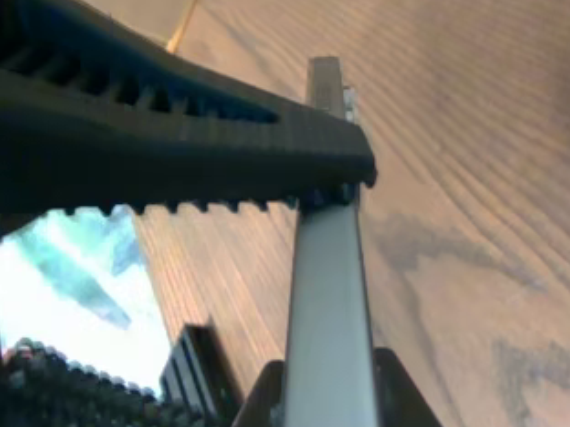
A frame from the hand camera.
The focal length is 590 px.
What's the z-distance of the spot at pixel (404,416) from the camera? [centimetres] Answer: 7.4 centimetres
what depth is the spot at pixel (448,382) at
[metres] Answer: 0.265 metres
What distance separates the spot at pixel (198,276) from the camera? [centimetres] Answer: 51.8 centimetres
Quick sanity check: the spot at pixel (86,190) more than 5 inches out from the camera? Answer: No
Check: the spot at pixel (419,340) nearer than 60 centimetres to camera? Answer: Yes
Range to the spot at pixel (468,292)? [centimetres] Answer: 26.5 centimetres
